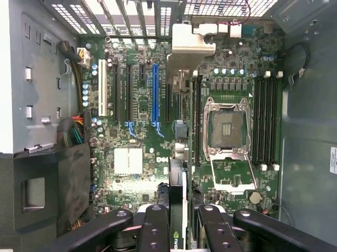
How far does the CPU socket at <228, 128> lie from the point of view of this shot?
around 33.5 cm
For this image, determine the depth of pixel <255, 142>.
around 33.6 cm
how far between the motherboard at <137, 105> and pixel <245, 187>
around 20.4 cm
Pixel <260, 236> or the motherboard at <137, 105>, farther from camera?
the motherboard at <137, 105>
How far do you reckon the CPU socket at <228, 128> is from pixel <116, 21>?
around 22.7 cm
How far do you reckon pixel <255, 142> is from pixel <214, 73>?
around 13.0 cm
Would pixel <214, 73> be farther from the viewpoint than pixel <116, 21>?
yes
